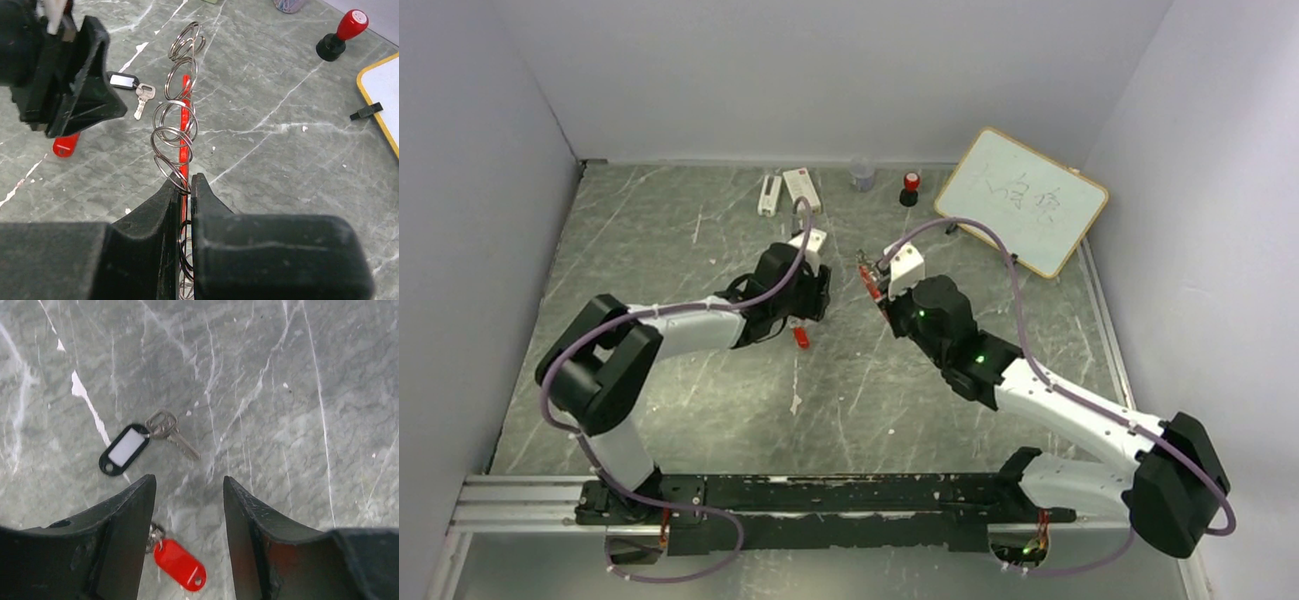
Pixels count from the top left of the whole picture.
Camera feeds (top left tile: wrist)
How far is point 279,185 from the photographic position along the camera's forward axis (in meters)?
0.34

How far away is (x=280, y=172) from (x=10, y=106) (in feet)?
1.15

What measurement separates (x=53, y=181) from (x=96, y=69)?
16.6cm

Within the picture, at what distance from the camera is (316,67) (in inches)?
16.52

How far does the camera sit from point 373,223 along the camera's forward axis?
35.2cm

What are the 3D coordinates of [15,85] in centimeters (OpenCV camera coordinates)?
(-12.9, -4.5, 18.1)

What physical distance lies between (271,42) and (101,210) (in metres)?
0.35

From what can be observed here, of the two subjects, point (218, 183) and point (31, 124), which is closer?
point (31, 124)

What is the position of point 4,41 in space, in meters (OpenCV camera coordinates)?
(-0.118, -0.066, 0.156)

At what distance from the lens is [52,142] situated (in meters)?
0.31

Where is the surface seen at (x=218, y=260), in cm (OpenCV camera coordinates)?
(0.2, 1.3, 3.1)

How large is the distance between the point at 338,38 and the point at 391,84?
103 millimetres

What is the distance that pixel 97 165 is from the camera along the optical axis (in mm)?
311

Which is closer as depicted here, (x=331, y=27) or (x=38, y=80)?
(x=38, y=80)

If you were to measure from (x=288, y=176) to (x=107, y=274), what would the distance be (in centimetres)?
34.5

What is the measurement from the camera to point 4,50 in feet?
0.52

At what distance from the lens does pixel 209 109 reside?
0.36 m

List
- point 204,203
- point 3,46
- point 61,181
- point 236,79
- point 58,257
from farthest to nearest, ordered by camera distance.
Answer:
point 236,79, point 61,181, point 3,46, point 204,203, point 58,257

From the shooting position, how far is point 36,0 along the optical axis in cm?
15.6

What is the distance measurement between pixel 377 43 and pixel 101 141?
49.5 centimetres

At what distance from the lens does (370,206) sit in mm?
359

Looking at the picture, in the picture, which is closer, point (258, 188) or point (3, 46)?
point (3, 46)

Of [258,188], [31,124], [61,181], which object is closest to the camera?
[31,124]
